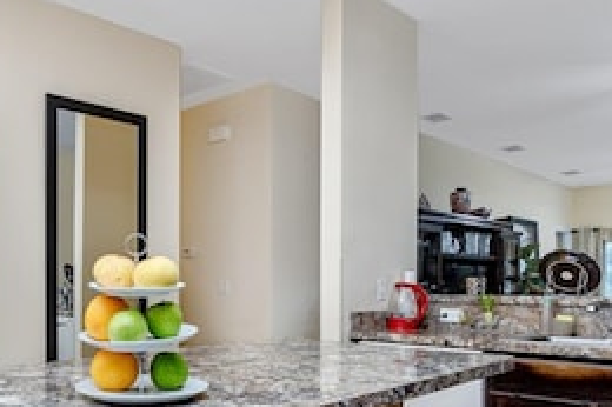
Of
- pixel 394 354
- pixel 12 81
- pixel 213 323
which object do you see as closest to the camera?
pixel 394 354

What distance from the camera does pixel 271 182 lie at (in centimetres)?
533

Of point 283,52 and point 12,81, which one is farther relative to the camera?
point 283,52

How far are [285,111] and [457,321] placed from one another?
237 centimetres

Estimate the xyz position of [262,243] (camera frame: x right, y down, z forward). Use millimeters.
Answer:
(-390, 344, 5270)

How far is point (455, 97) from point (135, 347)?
17.0ft

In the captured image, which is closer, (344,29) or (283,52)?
(344,29)

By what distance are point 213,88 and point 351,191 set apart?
2.42 m

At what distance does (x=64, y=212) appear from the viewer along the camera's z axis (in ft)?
11.9

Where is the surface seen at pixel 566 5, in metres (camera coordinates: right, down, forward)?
(1.39, -1.06, 4.26)

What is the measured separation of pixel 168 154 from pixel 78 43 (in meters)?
0.90

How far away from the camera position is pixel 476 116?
6632 millimetres

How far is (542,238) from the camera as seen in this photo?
1010 centimetres

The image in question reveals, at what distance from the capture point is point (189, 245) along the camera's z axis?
5.71m

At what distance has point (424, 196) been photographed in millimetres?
6958

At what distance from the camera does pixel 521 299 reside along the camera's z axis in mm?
3836

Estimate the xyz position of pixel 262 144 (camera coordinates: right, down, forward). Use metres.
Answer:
(-0.40, -0.46, 5.40)

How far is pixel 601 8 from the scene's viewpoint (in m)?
4.32

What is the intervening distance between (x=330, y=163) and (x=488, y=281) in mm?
4602

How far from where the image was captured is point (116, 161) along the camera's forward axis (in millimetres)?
3960

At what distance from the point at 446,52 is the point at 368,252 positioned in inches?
73.4

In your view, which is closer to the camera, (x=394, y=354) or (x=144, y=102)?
(x=394, y=354)

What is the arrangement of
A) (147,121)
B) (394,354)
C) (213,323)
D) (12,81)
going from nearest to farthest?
(394,354), (12,81), (147,121), (213,323)
